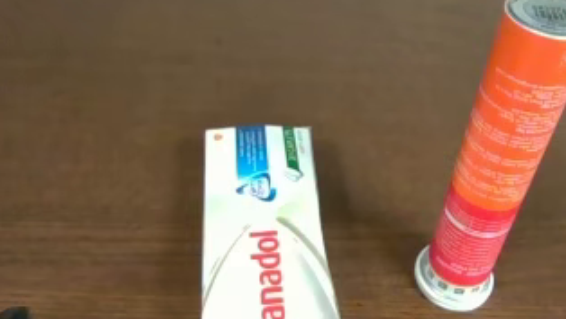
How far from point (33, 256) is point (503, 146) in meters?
0.202

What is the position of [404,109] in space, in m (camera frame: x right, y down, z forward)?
(0.073, -0.030, 0.345)

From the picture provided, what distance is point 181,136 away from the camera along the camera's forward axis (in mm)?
323

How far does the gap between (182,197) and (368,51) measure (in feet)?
0.555

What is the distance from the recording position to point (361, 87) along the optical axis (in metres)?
0.358

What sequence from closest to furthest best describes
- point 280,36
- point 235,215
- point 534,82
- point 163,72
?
point 534,82 < point 235,215 < point 163,72 < point 280,36

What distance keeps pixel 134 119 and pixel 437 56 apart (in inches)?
7.83

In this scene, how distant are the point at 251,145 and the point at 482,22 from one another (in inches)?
9.28

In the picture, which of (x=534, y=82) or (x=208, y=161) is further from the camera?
(x=208, y=161)

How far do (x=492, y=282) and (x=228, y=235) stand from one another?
120 mm

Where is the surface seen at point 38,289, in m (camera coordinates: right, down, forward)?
(-0.101, 0.053, 0.253)

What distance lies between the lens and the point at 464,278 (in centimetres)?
23.7

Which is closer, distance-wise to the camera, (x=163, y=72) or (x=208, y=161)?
(x=208, y=161)

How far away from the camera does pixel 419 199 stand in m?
0.294

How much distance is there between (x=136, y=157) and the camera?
1.018 ft

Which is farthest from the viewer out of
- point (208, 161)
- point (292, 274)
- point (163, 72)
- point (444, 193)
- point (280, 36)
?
point (280, 36)

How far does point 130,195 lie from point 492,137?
0.586ft

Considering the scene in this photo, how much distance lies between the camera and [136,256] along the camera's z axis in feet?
0.873

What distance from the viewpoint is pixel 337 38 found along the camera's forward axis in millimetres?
397

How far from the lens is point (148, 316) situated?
246mm

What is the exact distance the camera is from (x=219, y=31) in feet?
1.302

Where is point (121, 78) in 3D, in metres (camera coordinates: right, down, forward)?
(-0.096, -0.049, 0.358)

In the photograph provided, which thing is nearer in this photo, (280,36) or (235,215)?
(235,215)
